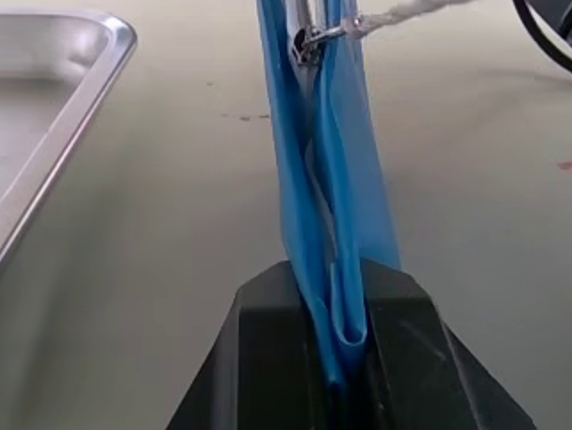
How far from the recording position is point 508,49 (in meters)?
0.35

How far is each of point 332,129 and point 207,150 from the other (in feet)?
0.59

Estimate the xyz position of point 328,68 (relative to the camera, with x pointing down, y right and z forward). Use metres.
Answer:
(-0.023, 0.007, 0.110)

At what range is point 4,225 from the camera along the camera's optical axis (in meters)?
0.20

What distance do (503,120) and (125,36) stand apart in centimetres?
16.4

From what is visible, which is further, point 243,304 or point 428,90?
point 428,90

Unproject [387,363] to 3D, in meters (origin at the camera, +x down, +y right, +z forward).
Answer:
(0.014, 0.010, 0.069)

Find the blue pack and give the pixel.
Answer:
(346,141)

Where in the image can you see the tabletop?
(535,250)

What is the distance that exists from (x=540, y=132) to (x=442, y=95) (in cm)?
4.8

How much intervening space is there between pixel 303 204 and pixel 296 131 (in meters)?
0.02

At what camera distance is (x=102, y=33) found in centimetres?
30.8

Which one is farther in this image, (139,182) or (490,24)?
(490,24)

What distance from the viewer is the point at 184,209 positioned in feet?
0.79

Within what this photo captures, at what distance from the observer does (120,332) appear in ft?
0.64

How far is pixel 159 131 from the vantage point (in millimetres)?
288

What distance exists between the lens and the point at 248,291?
79mm

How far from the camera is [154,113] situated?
302 millimetres
